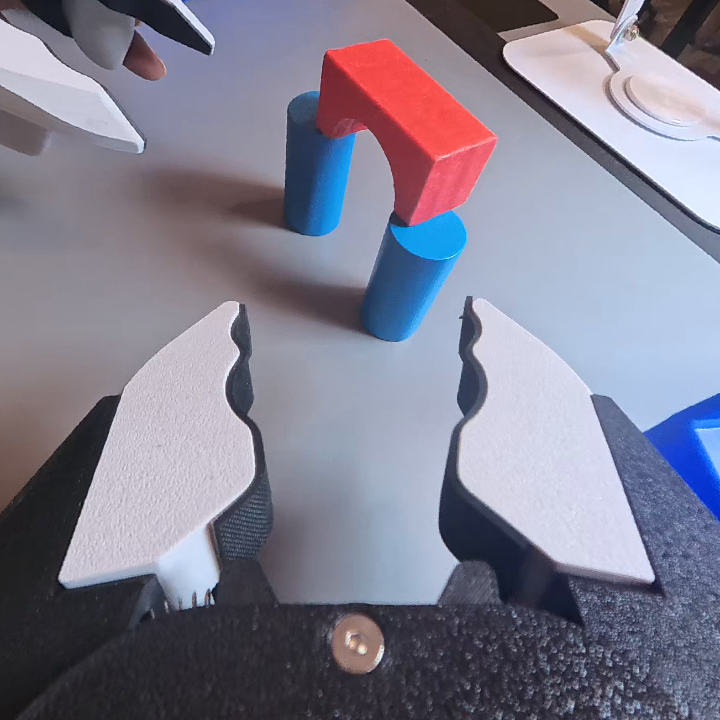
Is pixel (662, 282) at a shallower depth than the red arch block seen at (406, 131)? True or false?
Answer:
False.
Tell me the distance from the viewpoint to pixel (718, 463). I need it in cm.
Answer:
Approximately 14.7 cm.
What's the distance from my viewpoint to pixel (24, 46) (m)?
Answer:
Approximately 0.143 m.
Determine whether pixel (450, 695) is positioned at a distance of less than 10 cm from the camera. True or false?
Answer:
True.
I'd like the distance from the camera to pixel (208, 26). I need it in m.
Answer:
Approximately 0.295 m.
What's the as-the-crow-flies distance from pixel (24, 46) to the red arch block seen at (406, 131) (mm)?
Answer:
Approximately 133 mm.
